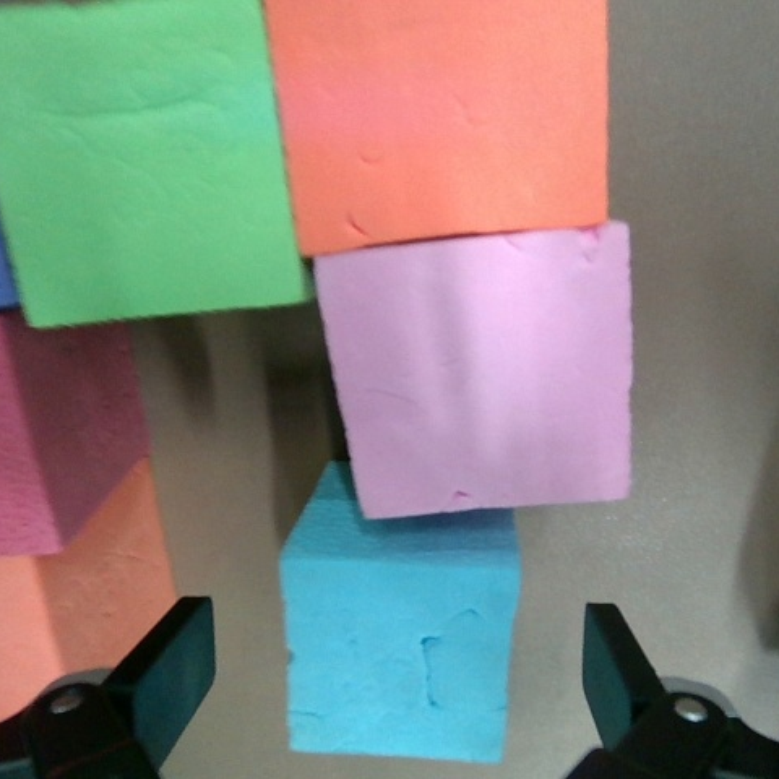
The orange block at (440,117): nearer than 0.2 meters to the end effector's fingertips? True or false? True
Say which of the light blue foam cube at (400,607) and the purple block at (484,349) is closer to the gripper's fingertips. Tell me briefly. It's the light blue foam cube that's closer.
